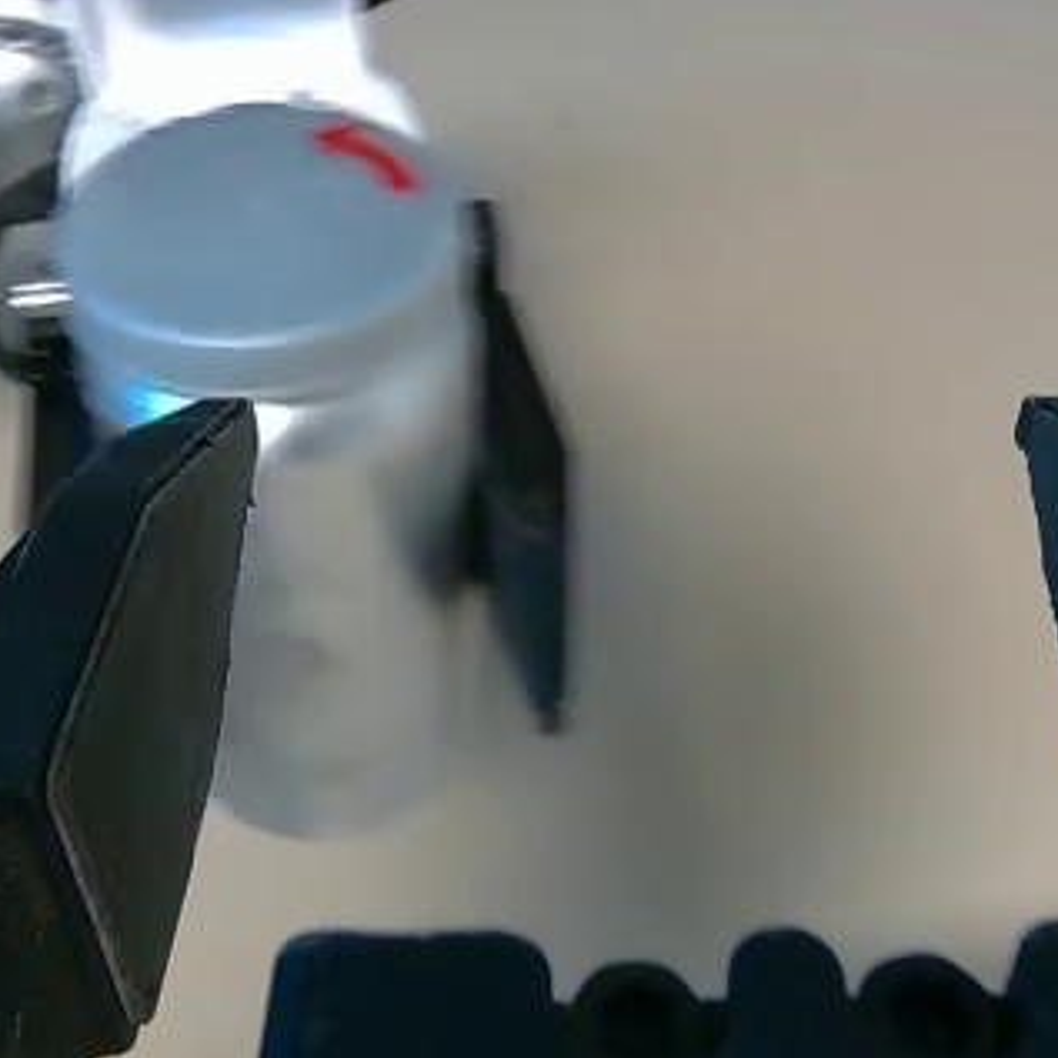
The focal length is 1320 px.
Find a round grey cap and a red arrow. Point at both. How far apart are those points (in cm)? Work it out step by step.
Round grey cap: pixel (261, 251), depth ≈ 15.6 cm
Red arrow: pixel (348, 138), depth ≈ 17.1 cm
Gap in the image plane ≈ 1.8 cm
Depth gap = 17.1 - 15.6 = 1.5 cm
Distance = √(gap in the image plane² + depth gap²) = √(1.8² + 1.5²) = 2.3 cm
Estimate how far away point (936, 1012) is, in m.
0.062
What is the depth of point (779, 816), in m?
0.319
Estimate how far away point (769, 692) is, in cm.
34.5
